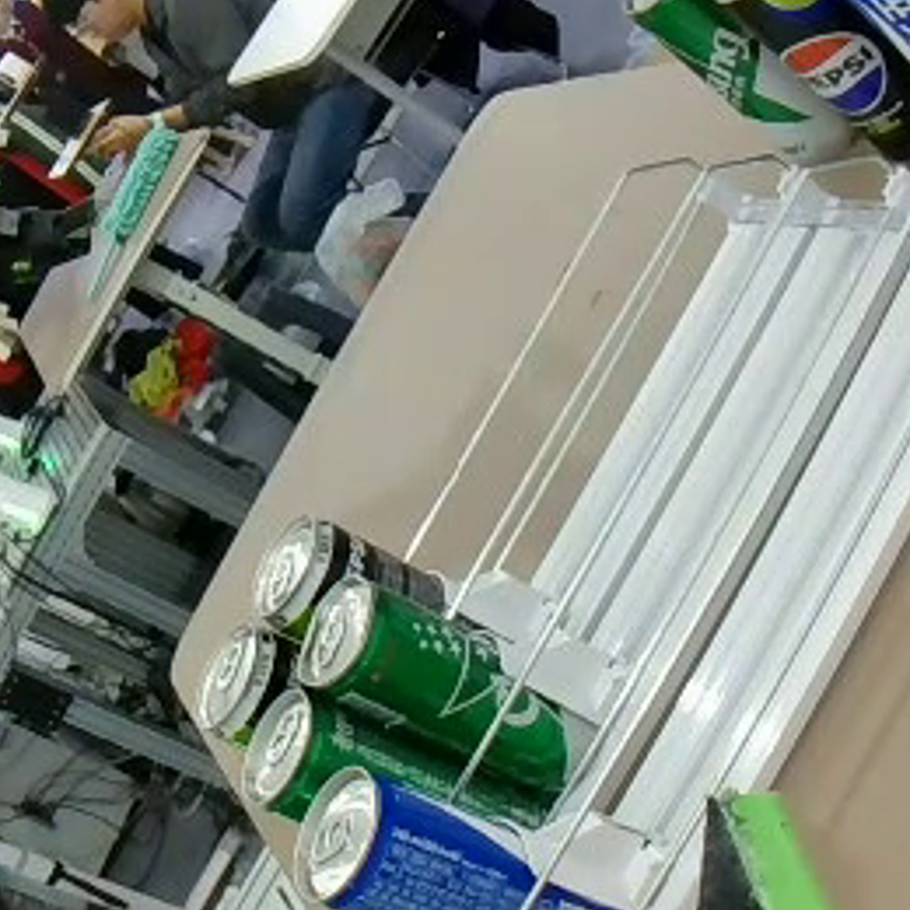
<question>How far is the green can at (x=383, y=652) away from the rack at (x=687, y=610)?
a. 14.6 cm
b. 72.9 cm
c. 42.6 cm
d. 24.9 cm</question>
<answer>a</answer>
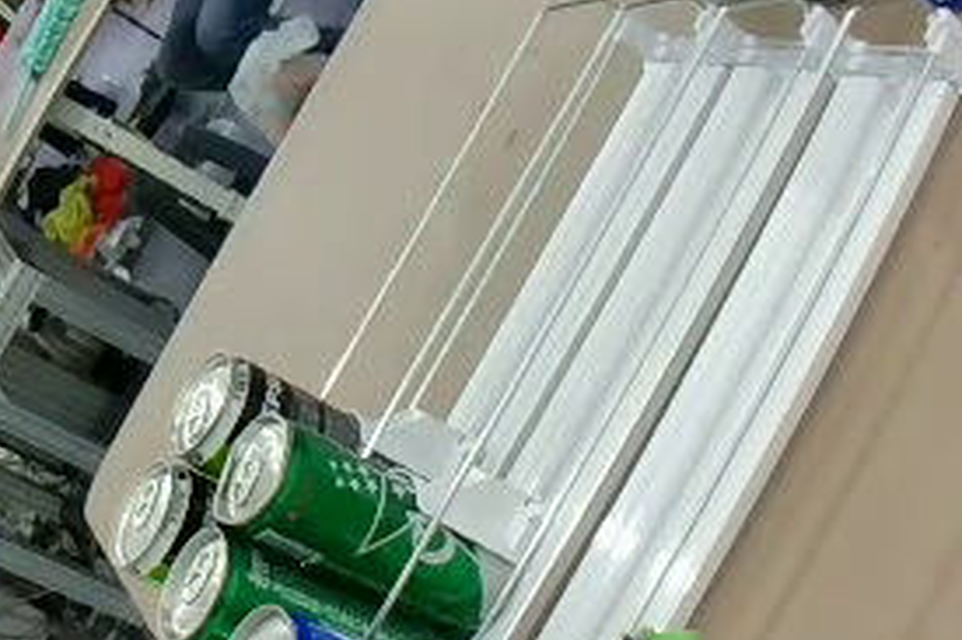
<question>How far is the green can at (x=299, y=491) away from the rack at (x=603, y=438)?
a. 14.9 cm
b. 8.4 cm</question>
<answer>a</answer>
